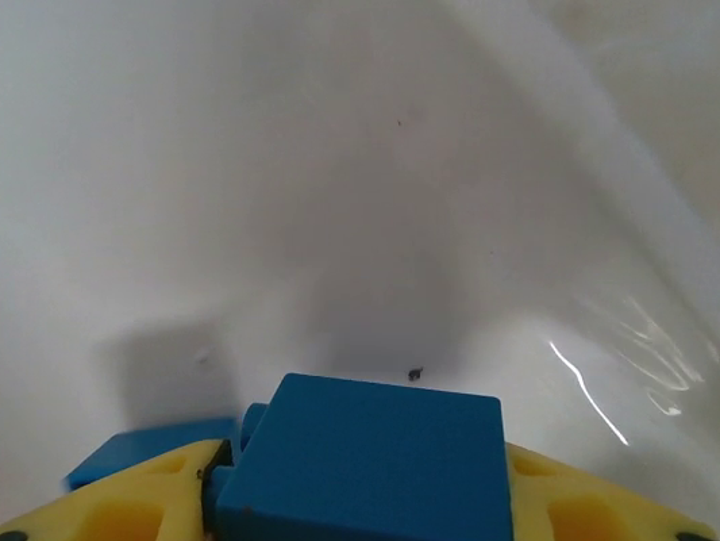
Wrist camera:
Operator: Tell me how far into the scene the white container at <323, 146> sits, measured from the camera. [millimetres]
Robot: 114 mm
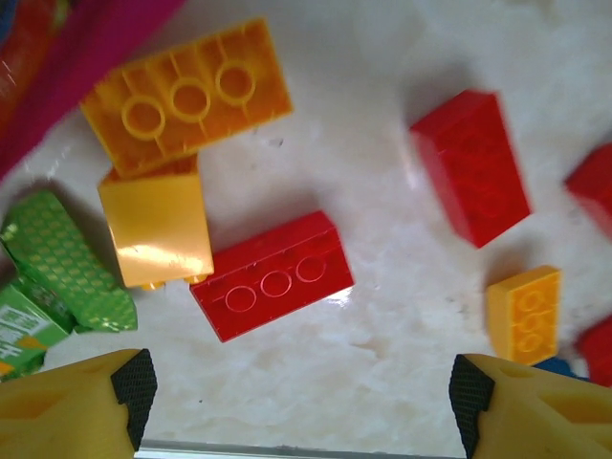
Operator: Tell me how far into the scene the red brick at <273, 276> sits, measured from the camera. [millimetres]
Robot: 157 mm
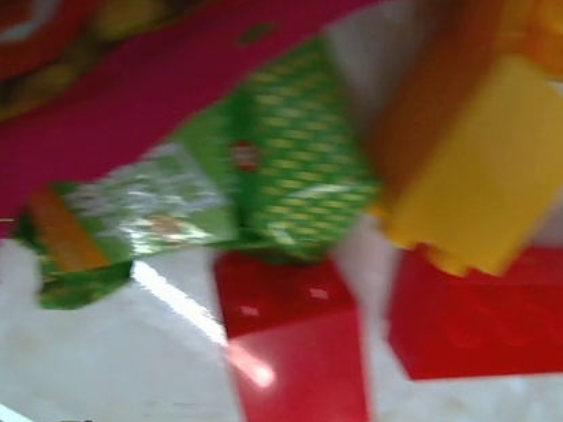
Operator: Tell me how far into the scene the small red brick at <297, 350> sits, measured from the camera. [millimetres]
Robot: 118 mm
